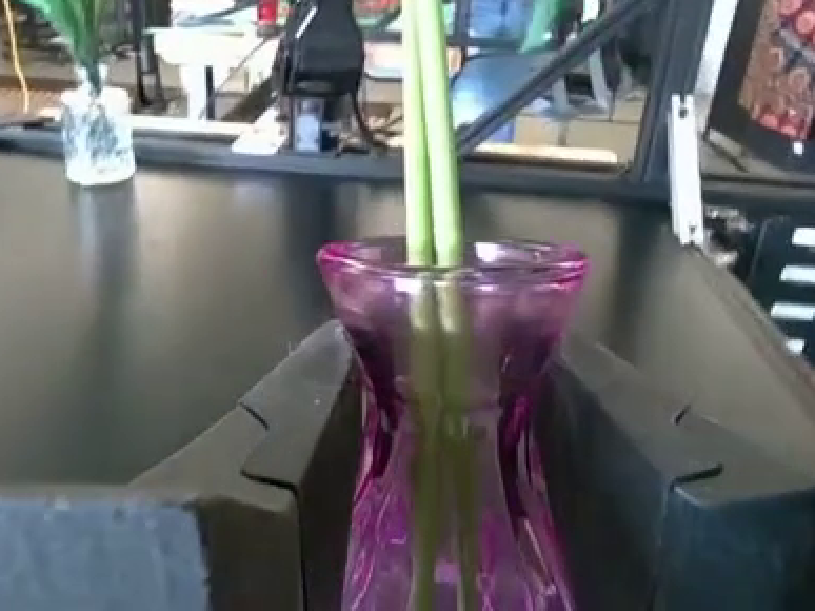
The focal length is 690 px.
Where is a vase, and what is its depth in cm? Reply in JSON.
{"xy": [97, 114], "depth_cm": 64.2}
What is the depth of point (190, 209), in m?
0.613
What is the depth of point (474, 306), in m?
0.086
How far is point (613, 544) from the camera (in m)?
0.071
